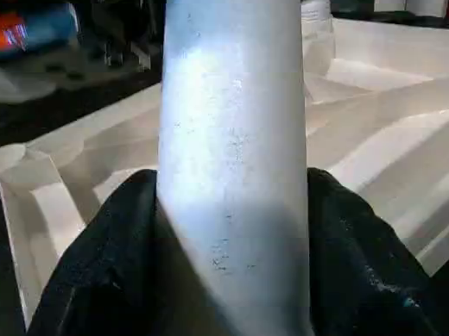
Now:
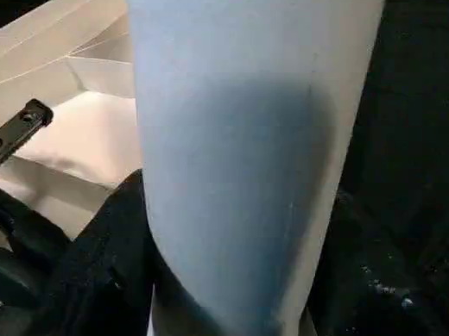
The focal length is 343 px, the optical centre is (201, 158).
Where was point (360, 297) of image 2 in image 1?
on the gripper
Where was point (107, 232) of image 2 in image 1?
on the gripper
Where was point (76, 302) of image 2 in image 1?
on the gripper
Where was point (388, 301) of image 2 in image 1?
on the gripper
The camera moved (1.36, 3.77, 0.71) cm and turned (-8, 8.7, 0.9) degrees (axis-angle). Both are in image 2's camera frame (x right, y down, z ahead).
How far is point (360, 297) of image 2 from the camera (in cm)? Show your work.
Same point in image 1: it moves with the camera, so can't triangulate
Depth by eye ≈ 6.4 cm
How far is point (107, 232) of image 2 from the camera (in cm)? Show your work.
Same point in image 1: it moves with the camera, so can't triangulate
Depth by eye ≈ 7.1 cm
